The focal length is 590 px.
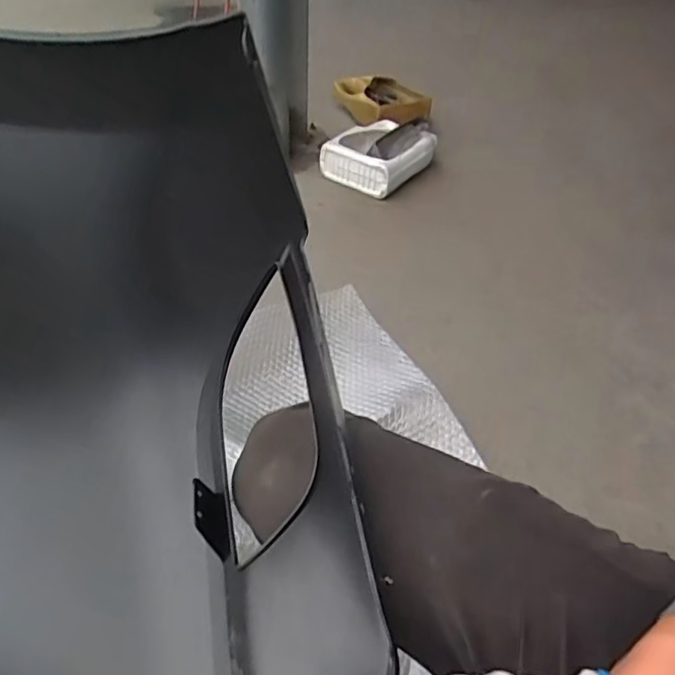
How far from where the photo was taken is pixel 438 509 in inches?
15.76

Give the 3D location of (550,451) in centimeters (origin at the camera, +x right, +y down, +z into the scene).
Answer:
(34.8, 18.6, 96.2)

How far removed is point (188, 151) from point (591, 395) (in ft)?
2.963

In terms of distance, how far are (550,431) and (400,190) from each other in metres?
0.774

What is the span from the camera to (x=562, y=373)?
43.95 inches

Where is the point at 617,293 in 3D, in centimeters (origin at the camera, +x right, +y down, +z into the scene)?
(61.1, -9.6, 127.7)

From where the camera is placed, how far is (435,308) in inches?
50.45

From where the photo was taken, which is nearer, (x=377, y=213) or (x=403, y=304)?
(x=403, y=304)

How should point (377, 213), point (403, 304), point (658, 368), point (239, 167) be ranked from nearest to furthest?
point (239, 167)
point (658, 368)
point (403, 304)
point (377, 213)

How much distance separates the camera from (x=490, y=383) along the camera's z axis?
110.1 cm

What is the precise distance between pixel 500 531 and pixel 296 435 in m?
0.156

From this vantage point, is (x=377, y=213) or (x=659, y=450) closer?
(x=659, y=450)

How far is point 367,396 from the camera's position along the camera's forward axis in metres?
0.970

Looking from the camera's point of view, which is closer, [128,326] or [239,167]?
[239,167]

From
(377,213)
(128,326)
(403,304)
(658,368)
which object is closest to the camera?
(128,326)

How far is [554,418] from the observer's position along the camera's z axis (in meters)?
1.030

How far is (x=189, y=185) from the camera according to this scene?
0.441 meters

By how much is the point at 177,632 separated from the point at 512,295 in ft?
3.416

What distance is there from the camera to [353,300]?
43.89 inches

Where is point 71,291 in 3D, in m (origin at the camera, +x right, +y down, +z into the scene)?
(-0.205, -0.036, 0.459)

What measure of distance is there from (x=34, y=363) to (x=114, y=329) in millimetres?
67

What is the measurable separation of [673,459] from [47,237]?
1.000m

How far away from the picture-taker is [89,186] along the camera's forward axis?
17.12 inches
